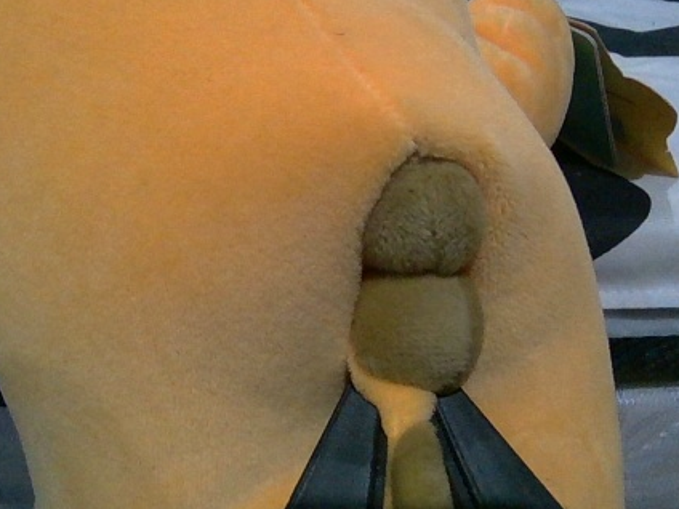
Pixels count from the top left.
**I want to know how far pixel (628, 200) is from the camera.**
191 millimeters

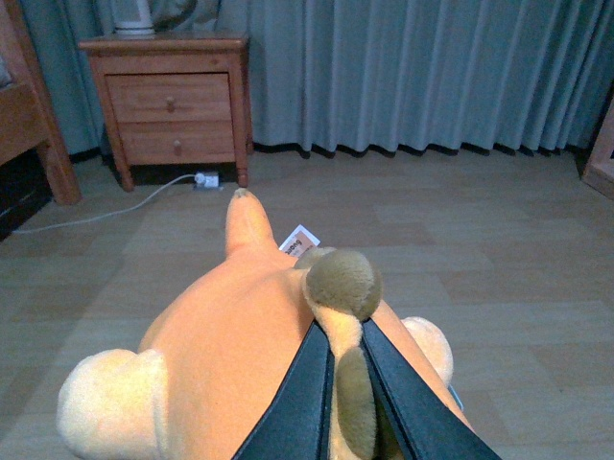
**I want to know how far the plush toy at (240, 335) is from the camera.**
121 millimeters

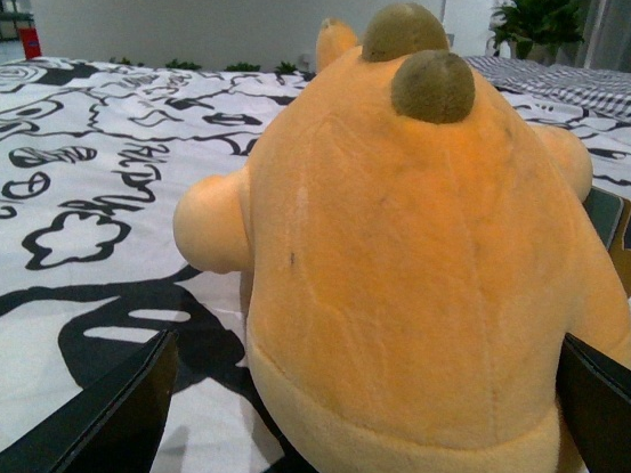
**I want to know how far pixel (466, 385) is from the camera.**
84 millimeters

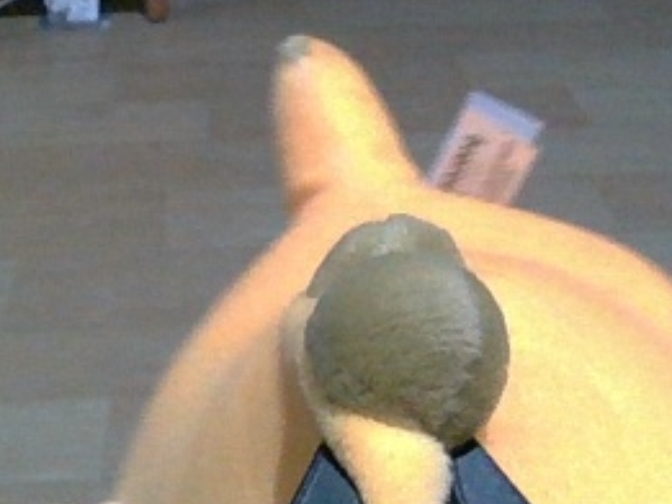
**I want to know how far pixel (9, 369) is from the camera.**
952 millimeters

